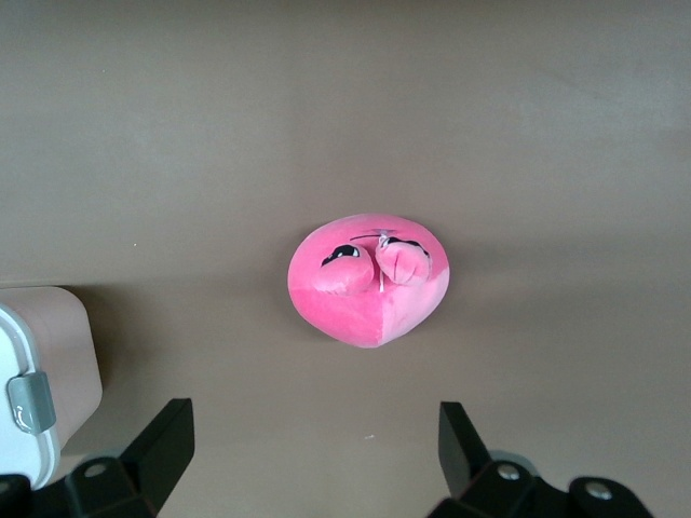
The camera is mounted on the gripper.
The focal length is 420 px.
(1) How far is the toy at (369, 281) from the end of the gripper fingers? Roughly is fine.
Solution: 22 centimetres.
